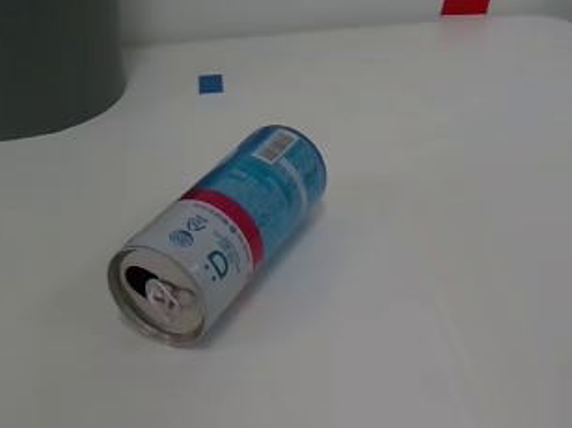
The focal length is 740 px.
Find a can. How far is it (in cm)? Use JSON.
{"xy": [187, 268], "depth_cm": 30.8}
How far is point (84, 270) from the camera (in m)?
0.387
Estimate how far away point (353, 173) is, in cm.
45.6
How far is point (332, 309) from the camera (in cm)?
35.4
